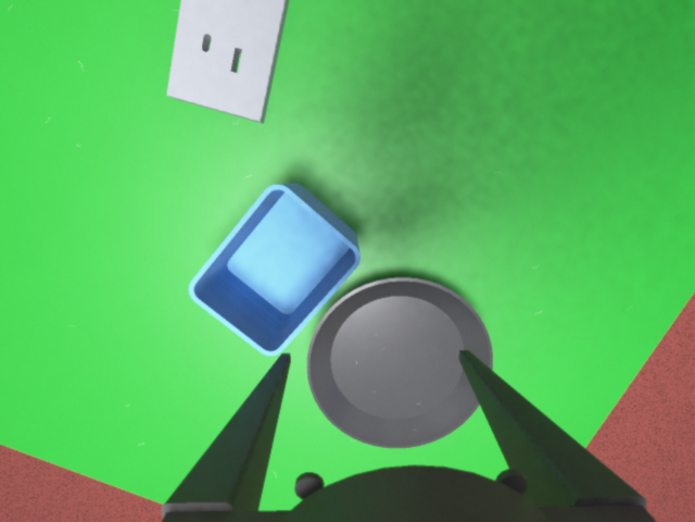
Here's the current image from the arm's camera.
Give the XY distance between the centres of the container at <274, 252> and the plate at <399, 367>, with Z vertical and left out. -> 11.7 centimetres
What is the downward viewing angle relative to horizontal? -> 77 deg
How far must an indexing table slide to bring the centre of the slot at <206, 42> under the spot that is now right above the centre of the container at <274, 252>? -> 14.4 centimetres
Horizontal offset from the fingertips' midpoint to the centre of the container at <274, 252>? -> 5.4 centimetres
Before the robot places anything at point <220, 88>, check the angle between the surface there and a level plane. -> 0 deg
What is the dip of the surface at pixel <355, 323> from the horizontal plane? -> 0 deg
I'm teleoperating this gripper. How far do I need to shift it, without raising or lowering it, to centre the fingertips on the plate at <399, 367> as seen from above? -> 7.7 centimetres
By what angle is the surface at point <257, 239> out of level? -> 0 deg
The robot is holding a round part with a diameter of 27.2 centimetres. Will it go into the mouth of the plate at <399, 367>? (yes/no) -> no
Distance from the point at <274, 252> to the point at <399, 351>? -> 12.2 centimetres
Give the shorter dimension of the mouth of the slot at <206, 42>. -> 0.5 centimetres
